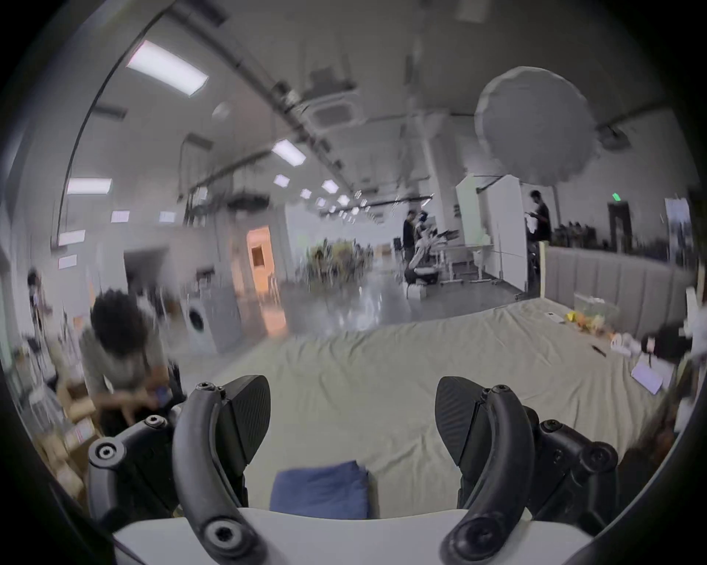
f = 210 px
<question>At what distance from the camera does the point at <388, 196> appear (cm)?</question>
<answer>Roughly 698.2 centimetres.</answer>
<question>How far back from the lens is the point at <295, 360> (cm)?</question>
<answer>That's 102.2 centimetres.</answer>
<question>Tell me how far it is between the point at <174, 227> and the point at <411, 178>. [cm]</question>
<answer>Straight line: 839.8 centimetres.</answer>
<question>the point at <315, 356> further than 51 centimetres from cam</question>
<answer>yes</answer>
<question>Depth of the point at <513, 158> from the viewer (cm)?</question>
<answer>Depth: 95.8 centimetres.</answer>
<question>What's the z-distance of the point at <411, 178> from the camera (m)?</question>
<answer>It's about 6.626 metres away.</answer>
